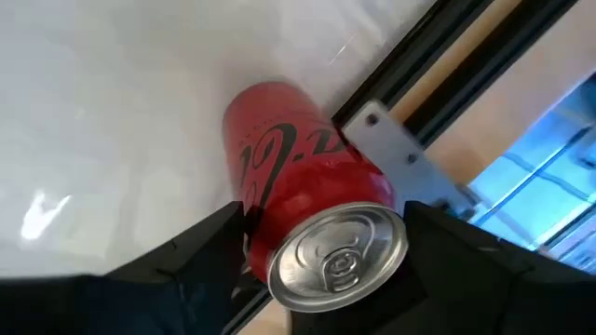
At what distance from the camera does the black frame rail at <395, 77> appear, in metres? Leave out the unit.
0.204
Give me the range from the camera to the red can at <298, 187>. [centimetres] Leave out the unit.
9.6
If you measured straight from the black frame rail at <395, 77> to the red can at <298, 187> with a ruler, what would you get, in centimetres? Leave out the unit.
14.3
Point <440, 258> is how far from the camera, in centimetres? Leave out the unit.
8.4
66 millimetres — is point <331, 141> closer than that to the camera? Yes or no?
no
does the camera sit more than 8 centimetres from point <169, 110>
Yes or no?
yes
